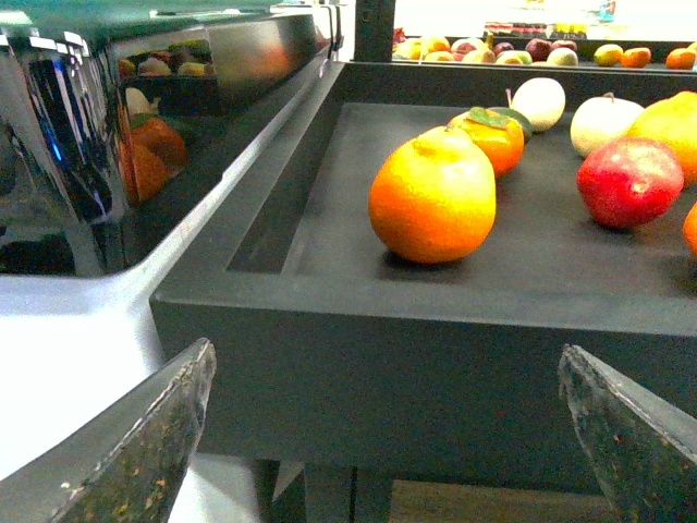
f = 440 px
Distance from camera: which is greater, the surface at (190, 294) or the orange seen at (433, 196)?

orange seen at (433, 196)

Along the viewing direction, how far away is the shelf seen at (436, 360)? Answer in mm. Just the number.

178

The surface at (351, 331) further away than the surface at (478, 265)?

no

